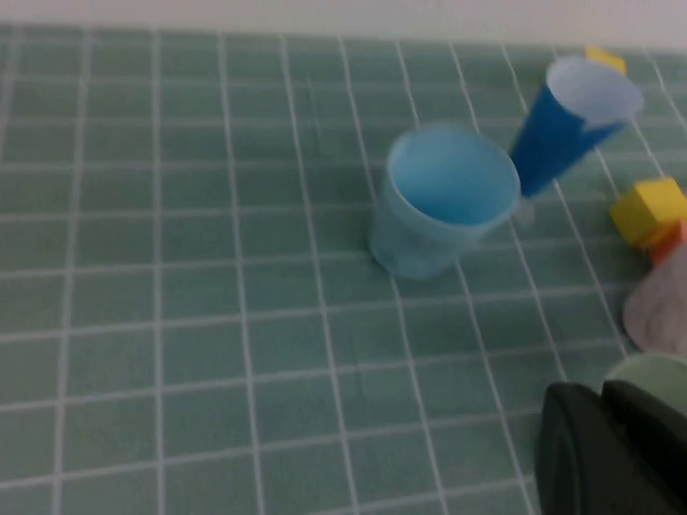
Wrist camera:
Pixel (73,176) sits 43 centimetres from the camera.
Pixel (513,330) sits 42 centimetres from the camera.
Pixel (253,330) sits 39 centimetres from the camera.
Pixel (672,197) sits 47 centimetres from the camera.
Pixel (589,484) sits 8 centimetres from the camera.
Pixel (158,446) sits 34 centimetres from the camera.
